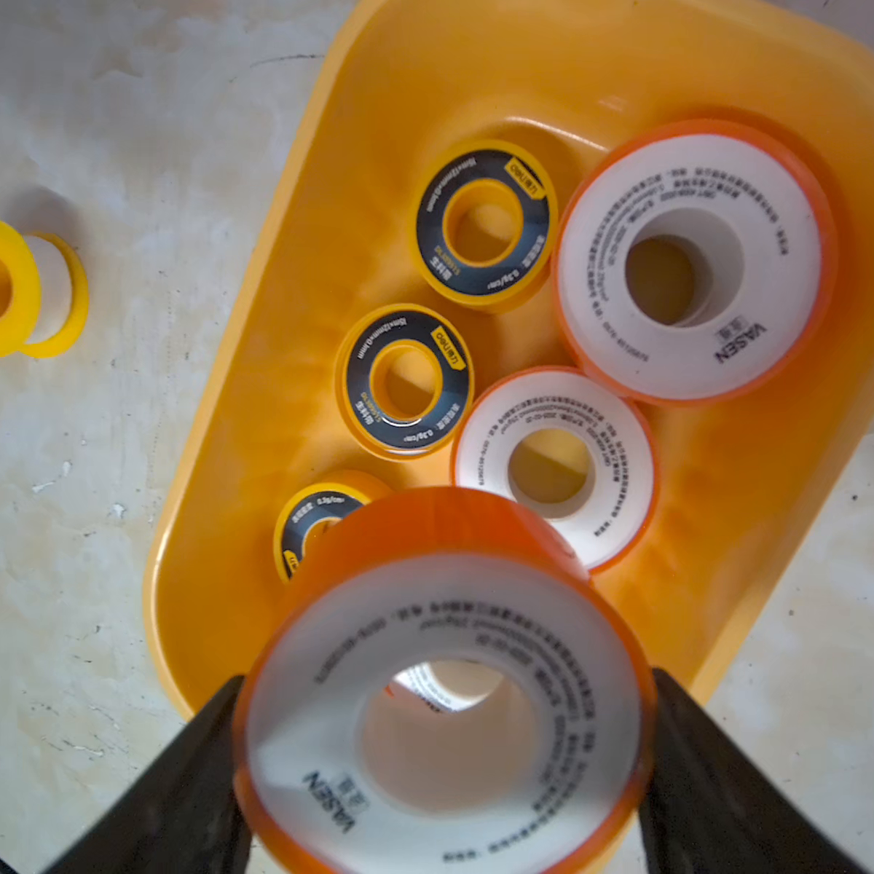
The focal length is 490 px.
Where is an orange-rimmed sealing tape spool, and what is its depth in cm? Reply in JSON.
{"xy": [374, 784], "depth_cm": 9.1}
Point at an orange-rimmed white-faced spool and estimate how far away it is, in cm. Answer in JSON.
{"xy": [709, 189], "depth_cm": 13.7}
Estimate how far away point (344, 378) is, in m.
0.192
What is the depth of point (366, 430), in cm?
19.3
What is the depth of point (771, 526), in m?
0.126
